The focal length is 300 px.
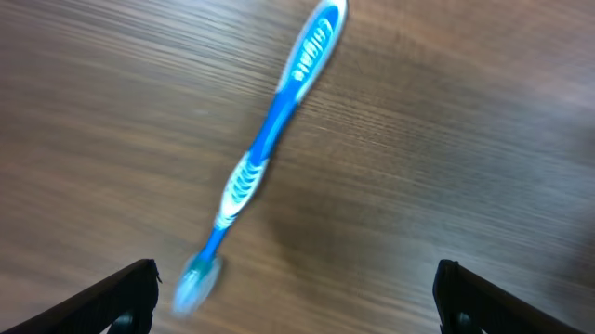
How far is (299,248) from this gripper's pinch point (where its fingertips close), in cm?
8.1

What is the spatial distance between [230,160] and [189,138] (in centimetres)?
2.3

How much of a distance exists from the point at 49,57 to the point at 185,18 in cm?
7.0

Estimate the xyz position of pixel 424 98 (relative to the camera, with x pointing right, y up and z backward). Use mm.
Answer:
(57, 31, -136)

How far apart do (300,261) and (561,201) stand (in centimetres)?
14.0

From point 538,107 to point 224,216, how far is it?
0.520 ft

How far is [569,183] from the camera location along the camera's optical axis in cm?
14.8

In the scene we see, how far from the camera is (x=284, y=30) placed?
12.9 centimetres

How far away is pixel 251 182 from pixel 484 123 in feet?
0.371

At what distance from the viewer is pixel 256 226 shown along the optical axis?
0.171 metres

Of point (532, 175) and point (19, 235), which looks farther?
point (19, 235)

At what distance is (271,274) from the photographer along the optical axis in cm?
18.5

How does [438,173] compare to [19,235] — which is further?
[19,235]

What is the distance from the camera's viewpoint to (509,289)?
17.7 centimetres

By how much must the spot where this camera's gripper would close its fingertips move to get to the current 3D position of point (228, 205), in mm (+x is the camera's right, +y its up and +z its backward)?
(-35, 14, -59)

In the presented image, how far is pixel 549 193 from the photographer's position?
0.151 meters

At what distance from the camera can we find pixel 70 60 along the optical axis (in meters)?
0.140

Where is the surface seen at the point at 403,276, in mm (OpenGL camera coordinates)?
(63, -64, -178)

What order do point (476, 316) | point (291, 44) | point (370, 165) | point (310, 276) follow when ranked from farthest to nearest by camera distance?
point (310, 276) > point (370, 165) > point (291, 44) > point (476, 316)

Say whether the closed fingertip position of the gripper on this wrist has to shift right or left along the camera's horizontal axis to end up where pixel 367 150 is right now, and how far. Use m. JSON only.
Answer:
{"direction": "right", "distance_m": 0.035}

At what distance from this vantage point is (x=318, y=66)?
125 mm

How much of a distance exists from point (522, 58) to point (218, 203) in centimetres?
15.9

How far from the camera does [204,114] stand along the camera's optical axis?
0.146 meters

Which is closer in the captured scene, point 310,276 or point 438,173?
point 438,173

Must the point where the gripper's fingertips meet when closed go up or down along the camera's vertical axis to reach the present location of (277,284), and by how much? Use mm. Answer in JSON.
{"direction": "down", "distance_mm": 39}

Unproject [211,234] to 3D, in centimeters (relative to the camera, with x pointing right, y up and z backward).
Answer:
(-5.0, -3.8, -17.3)

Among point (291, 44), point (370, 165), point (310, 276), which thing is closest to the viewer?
point (291, 44)
